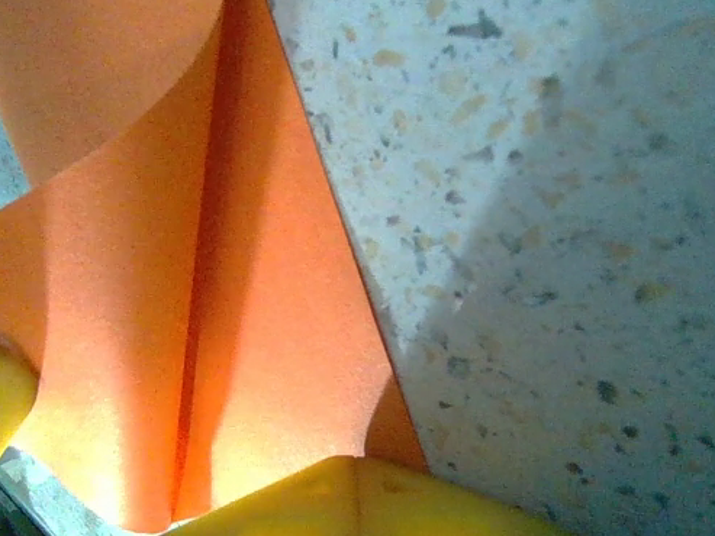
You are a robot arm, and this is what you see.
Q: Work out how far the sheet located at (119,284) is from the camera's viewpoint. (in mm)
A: 84mm
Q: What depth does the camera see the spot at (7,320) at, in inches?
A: 3.4in
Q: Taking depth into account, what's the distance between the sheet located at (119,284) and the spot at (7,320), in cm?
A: 2.0cm
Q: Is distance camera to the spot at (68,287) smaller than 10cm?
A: Yes
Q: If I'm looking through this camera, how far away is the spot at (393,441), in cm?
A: 8.3cm
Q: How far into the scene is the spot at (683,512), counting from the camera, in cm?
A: 5.7cm
